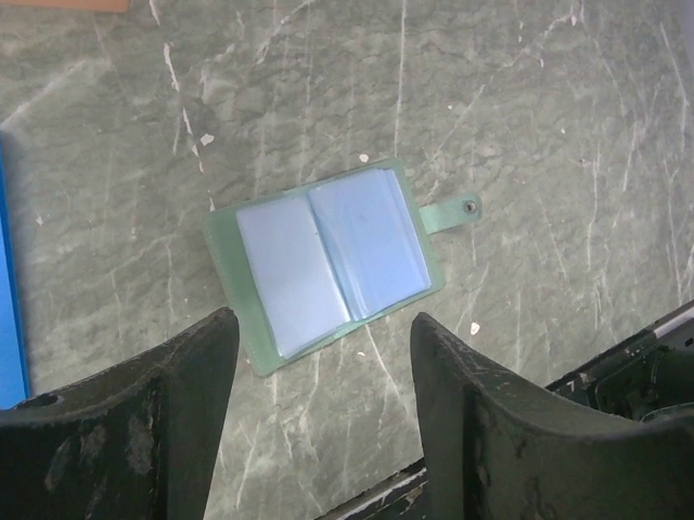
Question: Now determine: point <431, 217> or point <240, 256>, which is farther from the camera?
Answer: For point <431, 217> versus point <240, 256>, the deeper object is point <431, 217>.

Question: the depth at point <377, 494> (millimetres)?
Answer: From where the picture was taken, point <377, 494> is about 324 millimetres away.

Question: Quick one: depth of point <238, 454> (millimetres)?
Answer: Point <238, 454> sits 285 millimetres from the camera.

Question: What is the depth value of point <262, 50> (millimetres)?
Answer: Looking through the camera, point <262, 50> is about 319 millimetres away.

